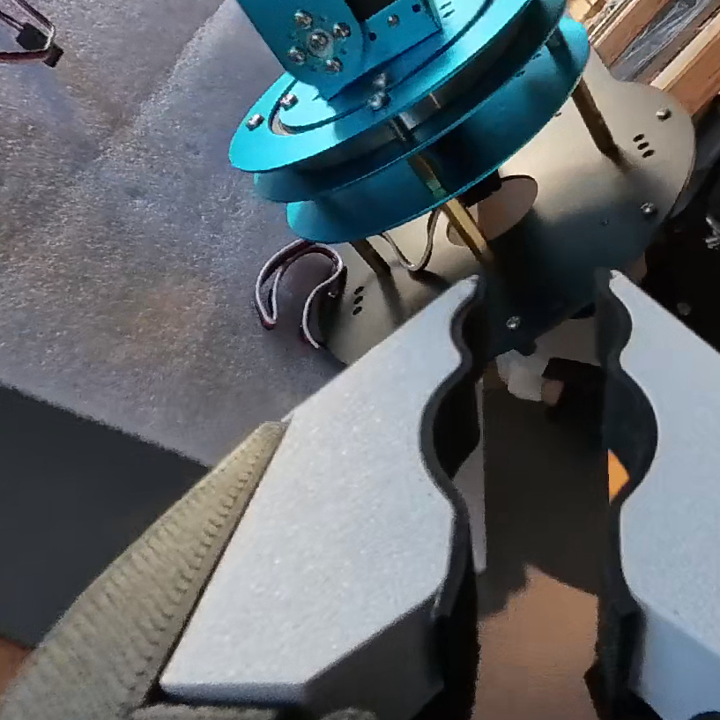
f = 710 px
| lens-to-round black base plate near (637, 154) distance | 0.228 m |
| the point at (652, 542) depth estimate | 0.072 m |
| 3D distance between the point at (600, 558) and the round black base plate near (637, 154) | 0.173 m |
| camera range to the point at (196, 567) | 0.083 m |
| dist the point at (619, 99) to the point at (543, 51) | 0.066 m |
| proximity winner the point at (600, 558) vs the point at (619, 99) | the point at (619, 99) |
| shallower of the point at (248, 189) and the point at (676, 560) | the point at (676, 560) |
